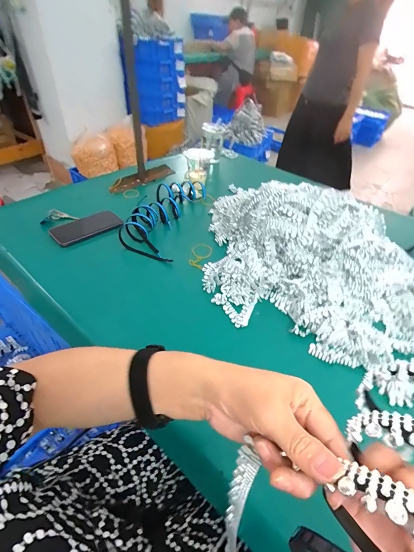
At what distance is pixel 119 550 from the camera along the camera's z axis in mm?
355

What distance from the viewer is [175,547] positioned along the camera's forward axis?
47.0 cm

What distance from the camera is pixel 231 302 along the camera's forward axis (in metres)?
0.59

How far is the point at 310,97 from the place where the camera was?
1.77 meters

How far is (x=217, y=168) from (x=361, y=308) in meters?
0.75

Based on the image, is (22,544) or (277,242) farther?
(277,242)

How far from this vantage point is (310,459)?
189mm

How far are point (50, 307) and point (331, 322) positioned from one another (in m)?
0.74

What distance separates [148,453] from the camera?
522 millimetres

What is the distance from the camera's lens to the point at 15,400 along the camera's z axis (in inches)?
10.56

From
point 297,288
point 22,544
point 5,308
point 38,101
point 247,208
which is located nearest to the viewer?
point 22,544

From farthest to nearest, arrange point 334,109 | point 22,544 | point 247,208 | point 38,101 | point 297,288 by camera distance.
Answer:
point 38,101 > point 334,109 > point 247,208 > point 297,288 > point 22,544

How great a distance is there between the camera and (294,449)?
19.3 centimetres

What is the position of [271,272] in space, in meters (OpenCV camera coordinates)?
(0.134, -0.007, 0.609)

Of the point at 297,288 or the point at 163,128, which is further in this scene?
the point at 163,128

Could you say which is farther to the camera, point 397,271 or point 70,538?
point 397,271

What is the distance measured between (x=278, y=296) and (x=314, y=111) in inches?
65.71

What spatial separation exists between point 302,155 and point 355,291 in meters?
1.56

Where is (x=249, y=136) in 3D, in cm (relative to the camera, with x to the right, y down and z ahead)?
(35.2, -116.6, 246.5)

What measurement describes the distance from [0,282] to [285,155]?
1795 mm

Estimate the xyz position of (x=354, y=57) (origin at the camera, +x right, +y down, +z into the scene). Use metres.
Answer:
(0.792, -1.171, 1.585)

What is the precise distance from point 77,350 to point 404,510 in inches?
11.38

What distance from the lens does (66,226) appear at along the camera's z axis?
745 millimetres
